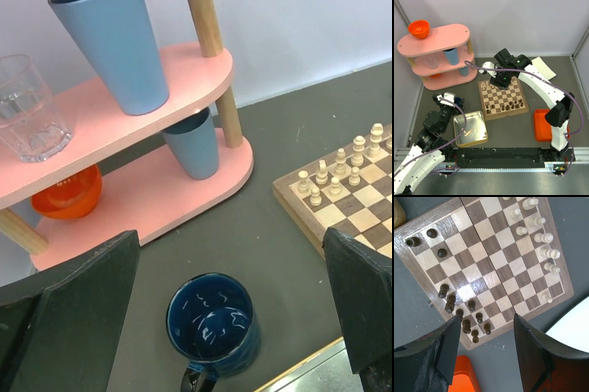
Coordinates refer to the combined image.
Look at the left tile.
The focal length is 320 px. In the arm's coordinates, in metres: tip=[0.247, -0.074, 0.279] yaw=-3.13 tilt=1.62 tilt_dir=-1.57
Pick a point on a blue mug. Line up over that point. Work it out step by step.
Blue mug: at (212, 322)
Spot straight below the gripper: (282, 379)
Offset right in the picture ≈ -0.074 m
Offset up in the picture ≈ 0.060 m
Picture right, in the arm's axes = (cos(yaw), sin(yaw)) = (cos(-3.13), sin(-3.13)) = (-1.000, -0.012)
Picture up, in the arm's axes = (-sin(yaw), cos(yaw)) = (0.012, -1.000)
Move = offset right × picture right + offset up × picture up = -0.074 × (-1.000, -0.012) + 0.060 × (0.012, -1.000) = (0.075, -0.059) m
Goal = tip + move = (0.247, -0.074) + (0.075, -0.059) = (0.322, -0.133) m
Distance to move = √(0.075² + (-0.059)²) = 0.095 m
Lined up before the move (within 0.02 m)? 0.095 ≥ 0.02, so no
